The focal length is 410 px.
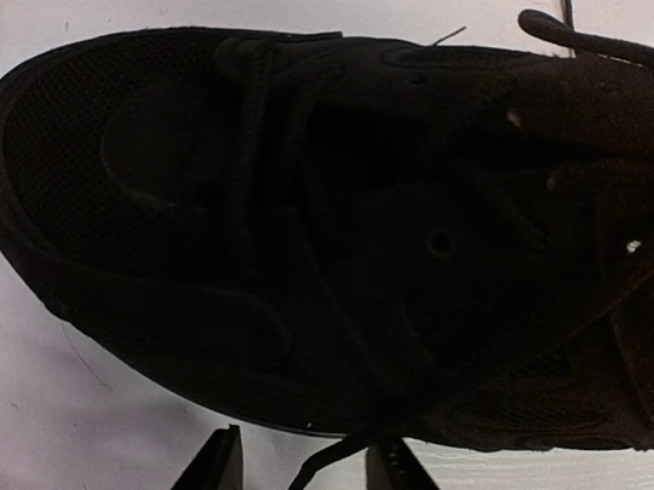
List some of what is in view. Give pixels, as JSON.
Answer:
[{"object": "lace", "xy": [307, 467]}]

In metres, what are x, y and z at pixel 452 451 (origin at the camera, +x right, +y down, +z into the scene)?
(0.045, 0.073, 0.129)

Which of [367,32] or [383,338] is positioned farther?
[367,32]

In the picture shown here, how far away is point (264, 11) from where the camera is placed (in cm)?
15.6

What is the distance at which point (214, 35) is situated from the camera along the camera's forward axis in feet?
0.250

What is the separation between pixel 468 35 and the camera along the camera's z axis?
0.162 meters

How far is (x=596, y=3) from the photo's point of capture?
17.7 cm

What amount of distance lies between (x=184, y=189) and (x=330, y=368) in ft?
0.135

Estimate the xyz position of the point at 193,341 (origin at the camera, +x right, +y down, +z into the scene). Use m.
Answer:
(-0.027, 0.020, 0.078)

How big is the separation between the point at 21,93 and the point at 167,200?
0.057m

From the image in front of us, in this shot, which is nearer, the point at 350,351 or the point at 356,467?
the point at 350,351

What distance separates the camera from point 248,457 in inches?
4.90

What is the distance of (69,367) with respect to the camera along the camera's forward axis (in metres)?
0.125

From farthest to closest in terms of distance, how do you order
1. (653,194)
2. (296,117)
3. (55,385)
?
(55,385), (296,117), (653,194)

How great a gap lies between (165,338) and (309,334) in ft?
0.104

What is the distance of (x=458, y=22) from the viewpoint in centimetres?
16.3

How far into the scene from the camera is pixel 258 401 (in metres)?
0.083

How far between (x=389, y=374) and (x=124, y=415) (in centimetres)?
10.5
